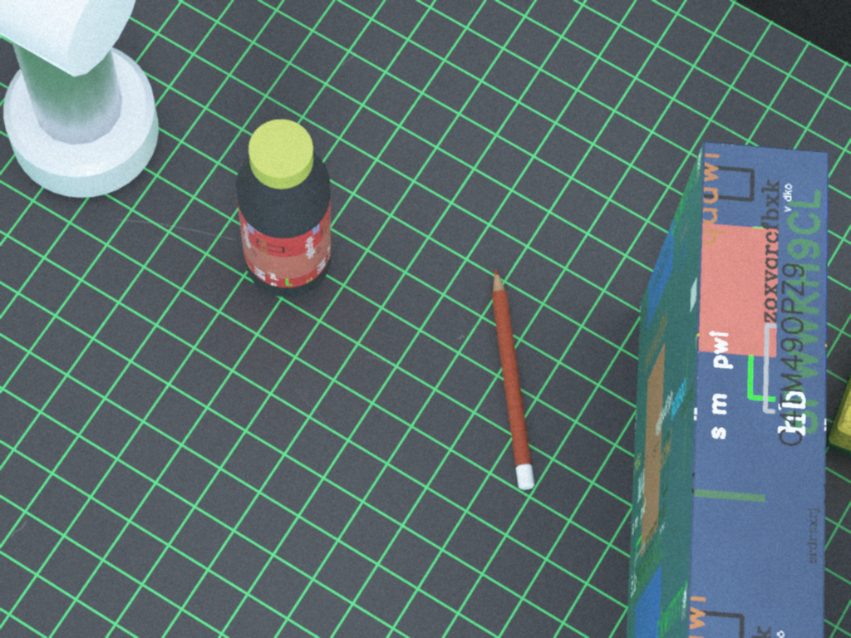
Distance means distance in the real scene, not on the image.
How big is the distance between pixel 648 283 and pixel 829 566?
171 mm

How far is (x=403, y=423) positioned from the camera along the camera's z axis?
1083 millimetres

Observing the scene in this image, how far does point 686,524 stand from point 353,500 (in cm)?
24.5

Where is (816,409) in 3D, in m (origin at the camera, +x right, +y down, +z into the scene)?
(0.163, 0.038, 0.877)

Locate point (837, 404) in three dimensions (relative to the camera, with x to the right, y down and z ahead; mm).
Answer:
(215, 45, 1096)

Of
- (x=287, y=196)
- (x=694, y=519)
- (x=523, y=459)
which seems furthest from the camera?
(x=523, y=459)

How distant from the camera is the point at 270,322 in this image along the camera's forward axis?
43.27 inches

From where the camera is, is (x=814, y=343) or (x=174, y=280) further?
(x=174, y=280)

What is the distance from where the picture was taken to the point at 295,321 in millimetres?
1100

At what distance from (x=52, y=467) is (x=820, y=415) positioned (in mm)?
405

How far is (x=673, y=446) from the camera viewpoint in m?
0.932

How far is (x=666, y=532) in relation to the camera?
0.933 meters

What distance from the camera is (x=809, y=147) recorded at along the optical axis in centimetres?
114.5

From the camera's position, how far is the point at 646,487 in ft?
3.333

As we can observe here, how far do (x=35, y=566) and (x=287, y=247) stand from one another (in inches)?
8.05

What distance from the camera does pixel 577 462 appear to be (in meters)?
1.080
